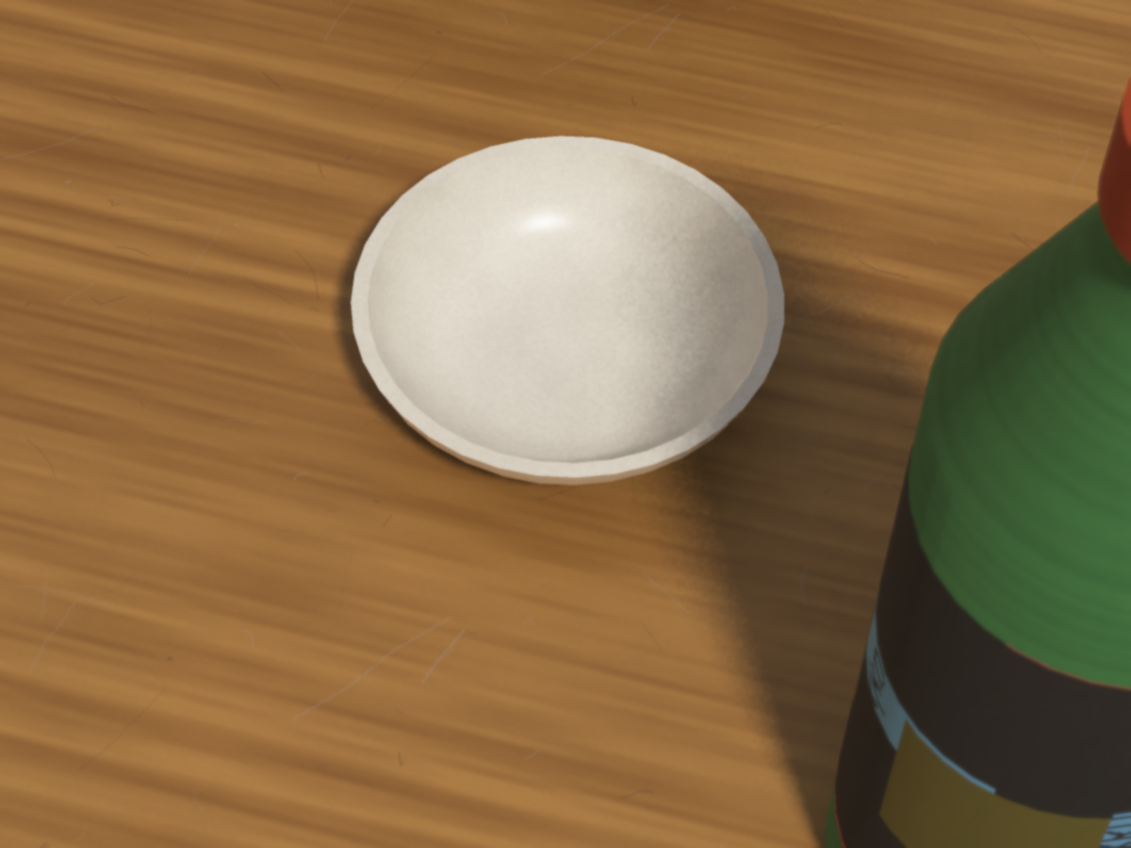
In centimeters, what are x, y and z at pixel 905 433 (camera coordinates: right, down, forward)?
(6.4, 0.2, 43.9)

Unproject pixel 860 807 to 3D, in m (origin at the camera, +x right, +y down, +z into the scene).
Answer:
(0.045, 0.059, 0.358)

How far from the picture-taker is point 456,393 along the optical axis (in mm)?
437

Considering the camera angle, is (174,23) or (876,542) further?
(174,23)

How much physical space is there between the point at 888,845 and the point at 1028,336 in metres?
0.109

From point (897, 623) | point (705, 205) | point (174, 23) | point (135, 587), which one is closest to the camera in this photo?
point (897, 623)

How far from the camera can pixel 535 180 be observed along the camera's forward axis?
0.455 metres

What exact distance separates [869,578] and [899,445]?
1.19 inches

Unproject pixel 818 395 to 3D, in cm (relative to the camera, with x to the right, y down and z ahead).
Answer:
(4.8, -0.5, 44.4)

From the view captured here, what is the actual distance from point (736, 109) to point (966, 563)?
21.4 cm

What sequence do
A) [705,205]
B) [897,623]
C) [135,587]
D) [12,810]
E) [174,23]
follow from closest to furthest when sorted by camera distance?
[897,623] → [12,810] → [135,587] → [705,205] → [174,23]

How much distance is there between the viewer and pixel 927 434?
29.0 centimetres

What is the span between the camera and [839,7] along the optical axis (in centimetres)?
50.3

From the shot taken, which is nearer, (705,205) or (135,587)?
(135,587)

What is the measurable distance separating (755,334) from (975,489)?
15.5 cm

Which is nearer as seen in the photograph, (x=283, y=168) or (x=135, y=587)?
(x=135, y=587)

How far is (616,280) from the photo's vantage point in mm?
454

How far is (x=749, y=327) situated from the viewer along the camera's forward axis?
436mm

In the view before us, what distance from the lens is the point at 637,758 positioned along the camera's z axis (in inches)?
15.71

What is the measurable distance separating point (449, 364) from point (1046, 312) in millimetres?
188

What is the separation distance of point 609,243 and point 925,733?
16.1 centimetres

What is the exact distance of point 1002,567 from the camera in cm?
28.2

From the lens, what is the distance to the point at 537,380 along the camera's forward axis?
44.0 centimetres
